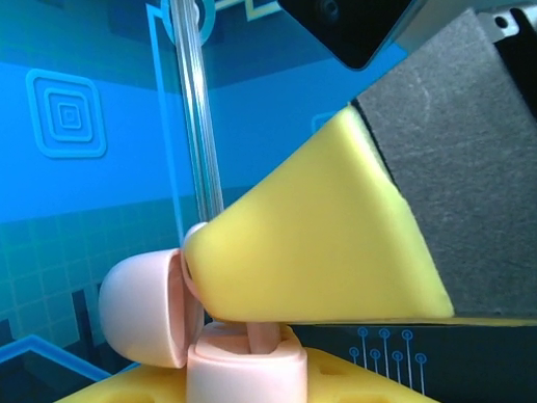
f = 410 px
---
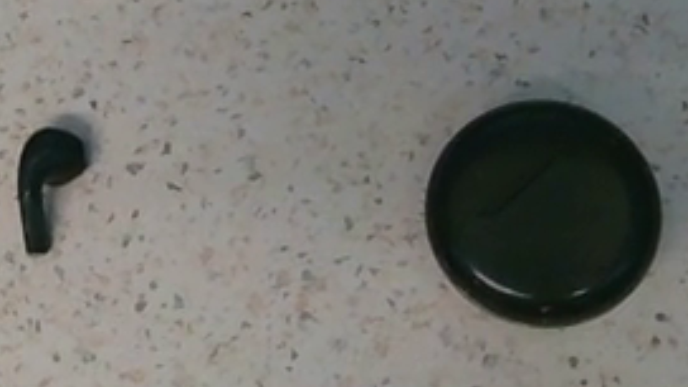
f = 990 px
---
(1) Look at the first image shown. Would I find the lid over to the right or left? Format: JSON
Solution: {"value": "left"}
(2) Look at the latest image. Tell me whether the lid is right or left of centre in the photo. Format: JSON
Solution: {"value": "right"}
